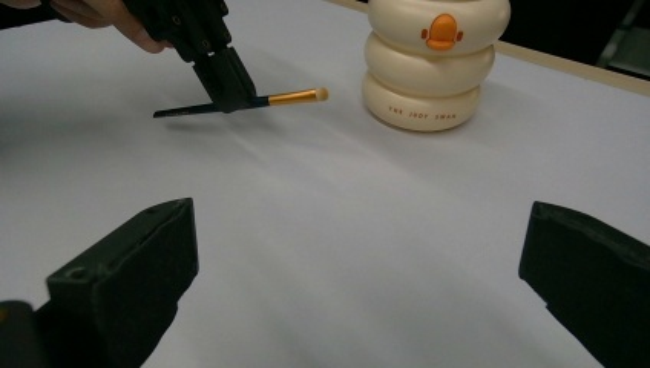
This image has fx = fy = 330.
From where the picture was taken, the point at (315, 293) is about 180 millimeters away.
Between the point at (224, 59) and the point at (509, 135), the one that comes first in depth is the point at (224, 59).
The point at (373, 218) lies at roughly 216 millimeters from the camera.
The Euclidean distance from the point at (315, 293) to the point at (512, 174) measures 171 millimeters.
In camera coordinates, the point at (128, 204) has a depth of 228 millimeters.
